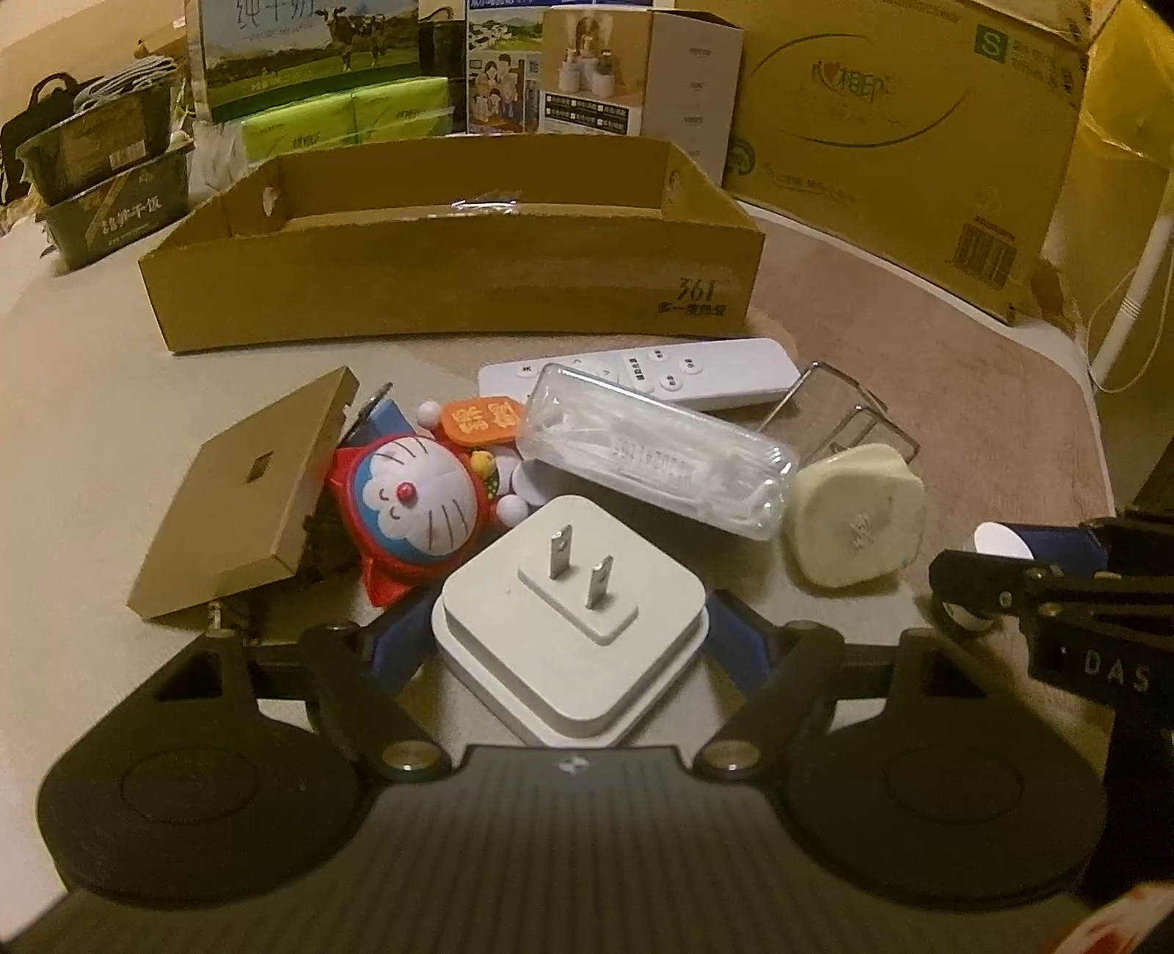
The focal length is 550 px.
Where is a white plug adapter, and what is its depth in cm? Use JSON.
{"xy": [588, 661], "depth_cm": 12.5}
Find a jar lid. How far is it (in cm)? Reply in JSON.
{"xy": [1000, 542], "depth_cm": 15.1}
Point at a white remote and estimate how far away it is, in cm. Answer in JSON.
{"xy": [660, 370], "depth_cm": 23.9}
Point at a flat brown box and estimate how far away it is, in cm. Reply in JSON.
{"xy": [251, 492], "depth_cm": 14.9}
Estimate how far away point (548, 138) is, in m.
0.38
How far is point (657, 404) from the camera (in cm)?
16.9
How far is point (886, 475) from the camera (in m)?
0.16
